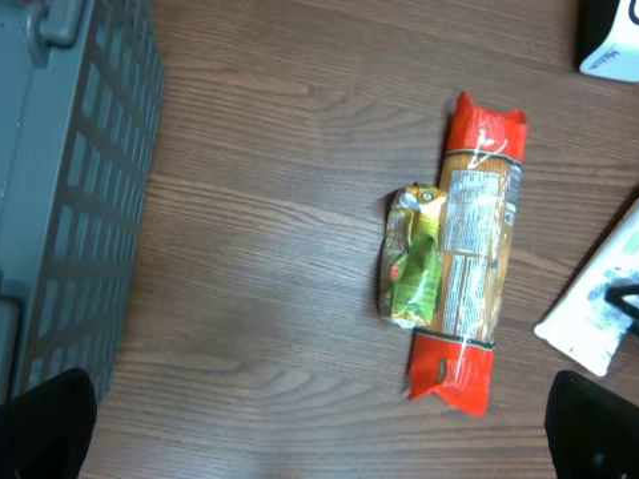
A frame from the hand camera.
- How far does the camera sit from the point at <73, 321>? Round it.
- 9 inches
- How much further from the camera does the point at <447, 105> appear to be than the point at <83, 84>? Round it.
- 10 inches
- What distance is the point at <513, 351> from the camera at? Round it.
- 18 inches
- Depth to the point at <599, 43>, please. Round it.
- 17 inches
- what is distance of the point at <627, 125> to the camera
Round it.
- 19 inches
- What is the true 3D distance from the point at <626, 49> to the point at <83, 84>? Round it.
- 20 inches
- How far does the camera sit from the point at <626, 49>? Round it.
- 17 inches
